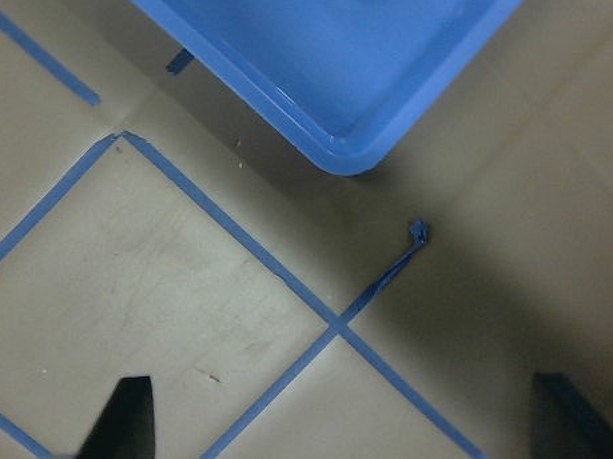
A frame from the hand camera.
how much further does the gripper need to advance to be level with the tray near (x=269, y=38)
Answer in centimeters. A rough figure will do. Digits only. 33
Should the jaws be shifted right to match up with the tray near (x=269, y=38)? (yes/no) No
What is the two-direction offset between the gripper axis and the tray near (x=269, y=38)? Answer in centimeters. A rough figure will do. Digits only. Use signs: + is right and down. -4, -11
